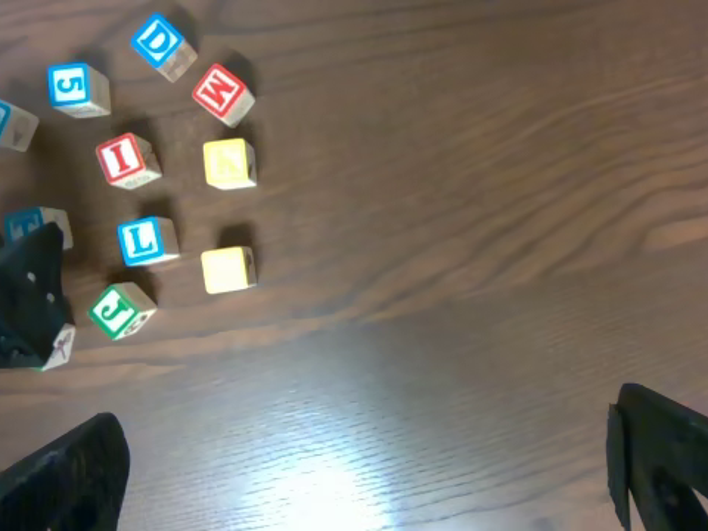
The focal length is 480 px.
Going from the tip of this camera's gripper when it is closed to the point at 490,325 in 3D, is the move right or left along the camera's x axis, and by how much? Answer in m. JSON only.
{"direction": "right", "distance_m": 0.106}

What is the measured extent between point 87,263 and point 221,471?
0.20 meters

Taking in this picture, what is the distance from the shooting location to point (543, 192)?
0.37 meters

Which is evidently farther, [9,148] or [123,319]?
[9,148]

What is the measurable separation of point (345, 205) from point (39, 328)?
0.22 m

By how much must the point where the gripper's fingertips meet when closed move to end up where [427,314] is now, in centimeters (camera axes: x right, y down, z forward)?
(5.7, 0.4, 27.7)

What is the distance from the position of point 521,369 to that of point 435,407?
7.3 centimetres

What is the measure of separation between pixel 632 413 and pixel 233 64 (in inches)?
14.63

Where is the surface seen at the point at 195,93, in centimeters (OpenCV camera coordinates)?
(-11.5, -12.5, 34.5)

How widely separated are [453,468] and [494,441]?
38mm

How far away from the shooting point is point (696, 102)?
0.36 meters

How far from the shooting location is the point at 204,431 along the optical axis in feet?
1.25

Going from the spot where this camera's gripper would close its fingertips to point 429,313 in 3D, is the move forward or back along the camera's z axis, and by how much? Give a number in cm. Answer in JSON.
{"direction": "forward", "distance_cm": 27.7}

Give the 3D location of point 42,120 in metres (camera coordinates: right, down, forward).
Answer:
(-0.251, -0.117, 0.381)

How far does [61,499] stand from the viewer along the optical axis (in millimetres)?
77

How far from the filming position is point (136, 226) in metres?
0.35

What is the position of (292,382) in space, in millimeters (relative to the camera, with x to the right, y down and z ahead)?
(-48, 92, 377)

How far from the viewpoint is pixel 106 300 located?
35.1cm

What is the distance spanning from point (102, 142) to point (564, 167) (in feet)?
1.19

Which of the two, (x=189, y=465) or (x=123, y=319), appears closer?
(x=123, y=319)

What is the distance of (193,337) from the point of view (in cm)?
37.9

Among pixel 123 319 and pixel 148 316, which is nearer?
pixel 123 319

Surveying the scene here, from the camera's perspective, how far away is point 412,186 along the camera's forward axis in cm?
37.1

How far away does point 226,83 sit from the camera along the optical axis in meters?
0.34

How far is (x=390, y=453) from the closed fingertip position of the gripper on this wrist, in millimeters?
303
